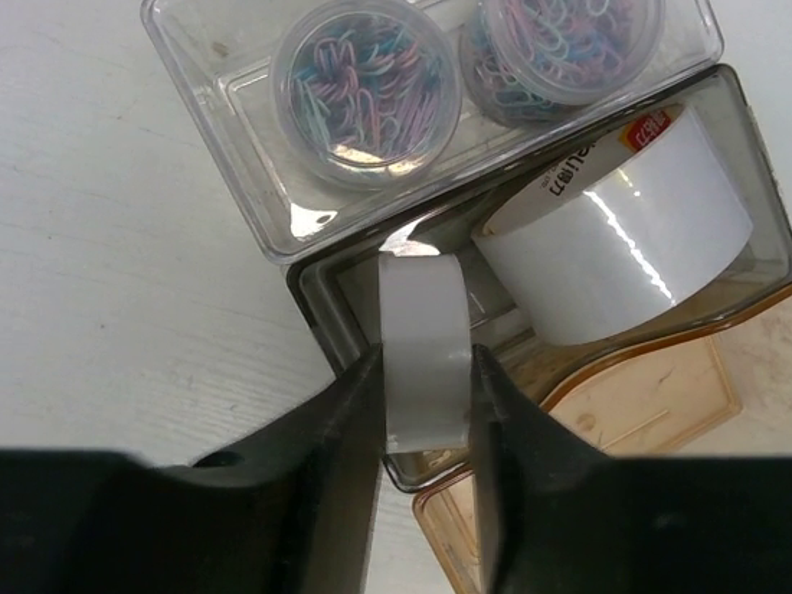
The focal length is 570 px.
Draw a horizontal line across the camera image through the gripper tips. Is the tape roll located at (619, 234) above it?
Yes
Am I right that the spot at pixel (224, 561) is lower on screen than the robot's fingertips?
Yes
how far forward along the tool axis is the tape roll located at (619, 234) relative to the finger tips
Around 34 mm
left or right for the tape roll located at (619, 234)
Right
